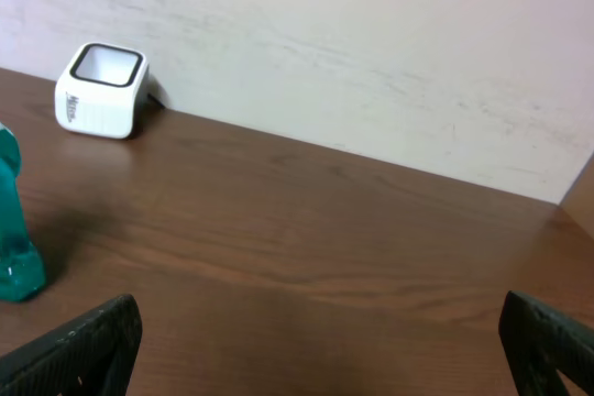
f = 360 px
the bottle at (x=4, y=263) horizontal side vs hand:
Left
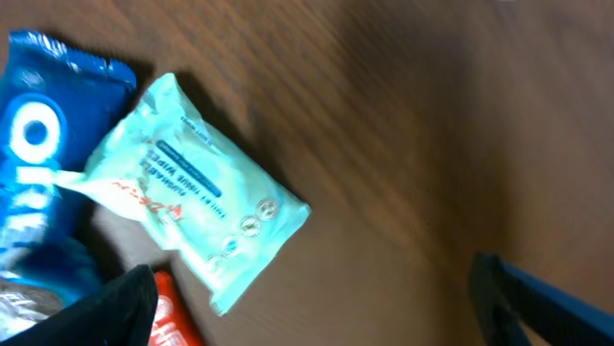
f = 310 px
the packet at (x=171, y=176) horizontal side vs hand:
Left
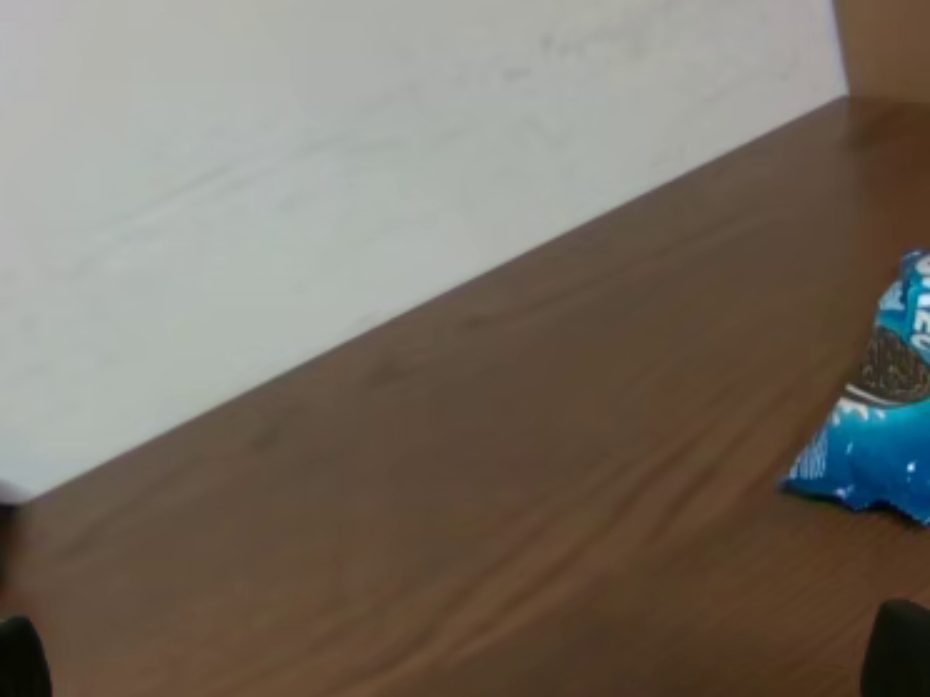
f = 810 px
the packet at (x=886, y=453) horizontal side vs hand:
Right
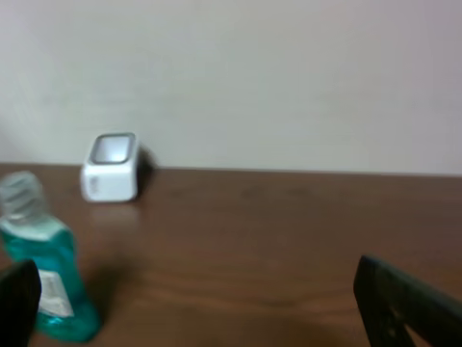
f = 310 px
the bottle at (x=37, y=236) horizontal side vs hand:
Left
